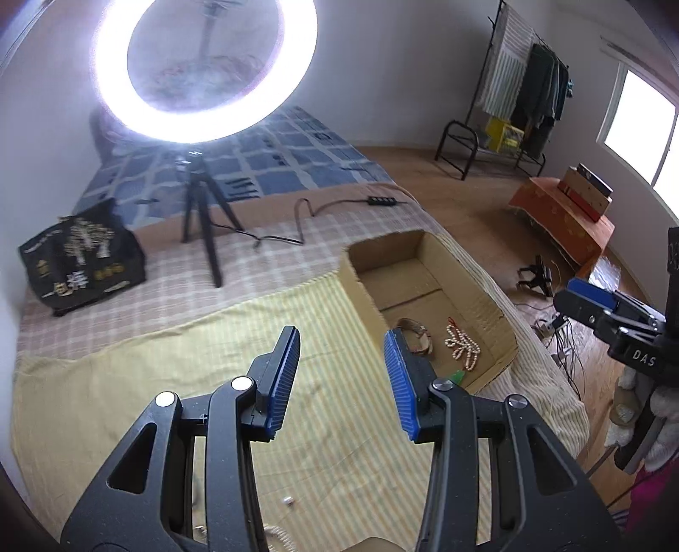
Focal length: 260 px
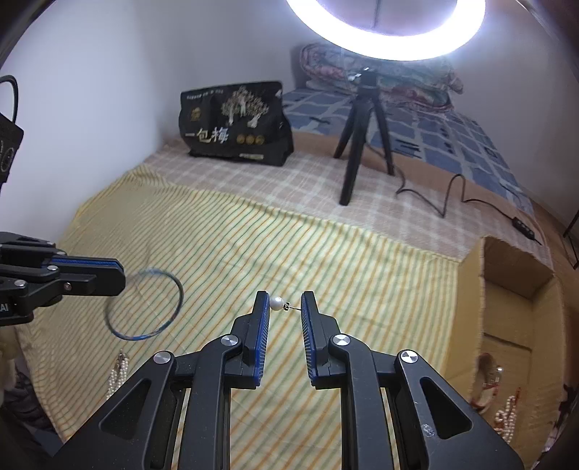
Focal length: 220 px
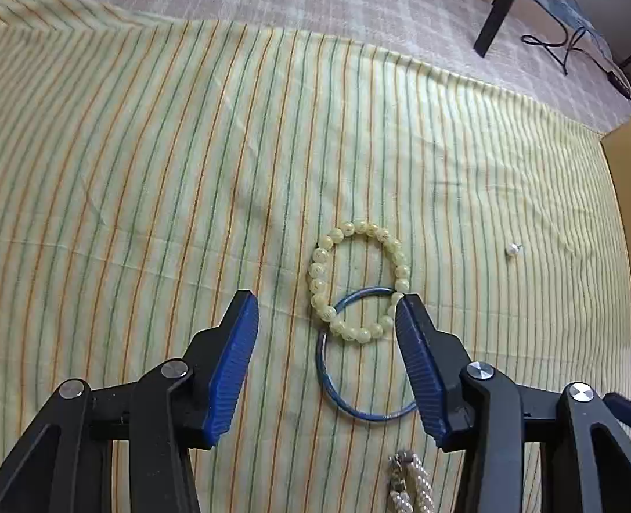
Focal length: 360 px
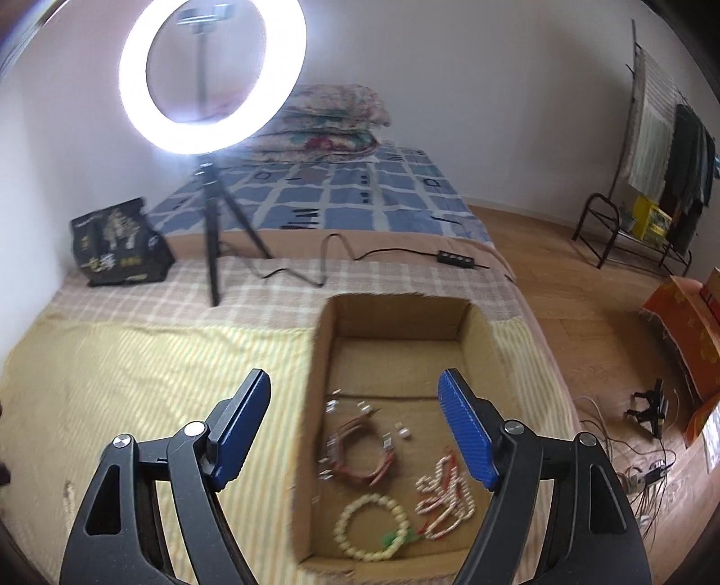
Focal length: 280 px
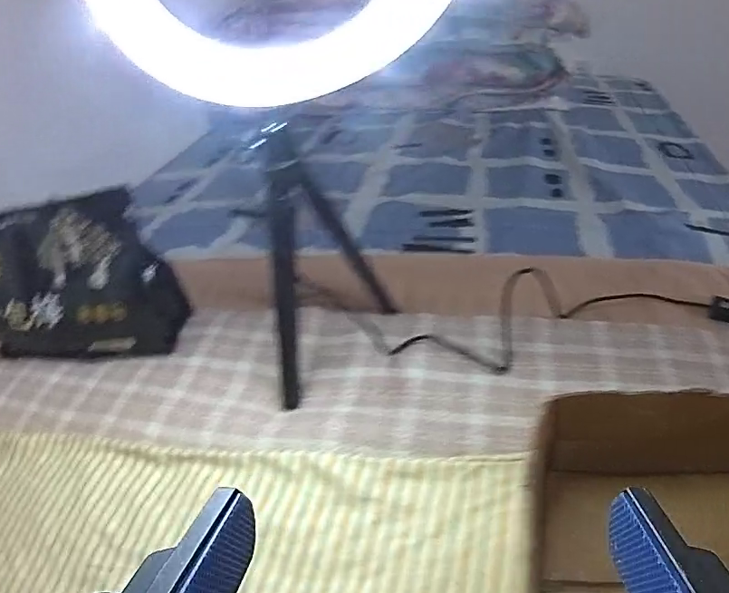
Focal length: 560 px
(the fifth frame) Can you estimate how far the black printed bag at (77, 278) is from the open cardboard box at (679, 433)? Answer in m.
0.487 metres
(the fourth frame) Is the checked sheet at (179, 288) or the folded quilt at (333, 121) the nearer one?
the checked sheet
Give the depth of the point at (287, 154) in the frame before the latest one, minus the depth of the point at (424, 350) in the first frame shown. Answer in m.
0.639 metres
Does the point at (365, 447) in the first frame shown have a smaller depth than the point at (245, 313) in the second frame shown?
no
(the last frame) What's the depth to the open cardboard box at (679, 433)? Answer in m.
0.281 metres
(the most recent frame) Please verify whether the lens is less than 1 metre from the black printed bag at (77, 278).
yes
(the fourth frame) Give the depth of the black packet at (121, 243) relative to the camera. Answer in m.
0.352 metres
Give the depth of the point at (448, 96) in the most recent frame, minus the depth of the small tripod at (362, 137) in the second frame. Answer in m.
0.777 metres
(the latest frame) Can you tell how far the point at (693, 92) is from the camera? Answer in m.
1.312 metres
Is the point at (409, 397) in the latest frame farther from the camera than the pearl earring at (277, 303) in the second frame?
yes
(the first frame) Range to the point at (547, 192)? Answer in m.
1.172 metres
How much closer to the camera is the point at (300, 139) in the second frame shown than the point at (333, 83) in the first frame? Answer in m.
0.888 metres
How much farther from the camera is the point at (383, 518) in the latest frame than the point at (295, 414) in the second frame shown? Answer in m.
0.167 metres
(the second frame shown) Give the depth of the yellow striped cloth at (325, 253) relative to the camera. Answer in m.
0.249 metres
